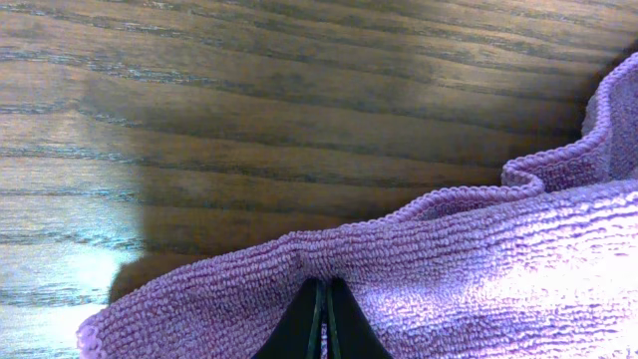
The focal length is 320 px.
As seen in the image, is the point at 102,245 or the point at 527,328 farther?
the point at 527,328

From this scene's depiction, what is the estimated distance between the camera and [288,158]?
9.5 cm

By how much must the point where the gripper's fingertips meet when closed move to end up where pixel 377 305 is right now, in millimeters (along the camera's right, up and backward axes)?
(18, -5, -3)

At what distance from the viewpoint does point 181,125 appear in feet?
0.28

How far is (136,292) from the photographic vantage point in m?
0.09

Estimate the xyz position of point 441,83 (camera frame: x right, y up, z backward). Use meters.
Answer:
(0.039, 0.031, -0.104)

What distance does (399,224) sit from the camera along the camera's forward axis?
9.6cm

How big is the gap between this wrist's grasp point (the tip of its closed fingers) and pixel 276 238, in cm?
2.0

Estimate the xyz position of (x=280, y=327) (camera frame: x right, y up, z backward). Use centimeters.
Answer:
(-0.8, -3.0, -6.5)

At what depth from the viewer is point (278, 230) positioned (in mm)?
97

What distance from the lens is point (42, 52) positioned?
7.6 centimetres

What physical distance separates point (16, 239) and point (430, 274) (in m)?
0.11

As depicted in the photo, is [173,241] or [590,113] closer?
[173,241]

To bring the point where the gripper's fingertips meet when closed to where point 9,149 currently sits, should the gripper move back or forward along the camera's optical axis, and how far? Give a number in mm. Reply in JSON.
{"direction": "back", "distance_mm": 18}

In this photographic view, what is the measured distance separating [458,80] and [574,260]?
65 millimetres

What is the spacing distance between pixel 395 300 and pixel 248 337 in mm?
45

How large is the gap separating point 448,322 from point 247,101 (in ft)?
0.30

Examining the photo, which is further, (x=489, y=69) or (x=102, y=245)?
(x=489, y=69)

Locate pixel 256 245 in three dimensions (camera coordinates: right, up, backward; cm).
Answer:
(-1.9, -1.9, -9.6)

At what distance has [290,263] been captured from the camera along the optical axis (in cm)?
9.0

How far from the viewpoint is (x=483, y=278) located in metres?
0.10

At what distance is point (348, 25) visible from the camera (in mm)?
94

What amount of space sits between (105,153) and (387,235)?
0.259 feet

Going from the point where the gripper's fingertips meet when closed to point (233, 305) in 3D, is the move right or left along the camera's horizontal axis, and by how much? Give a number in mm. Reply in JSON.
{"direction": "left", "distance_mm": 23}
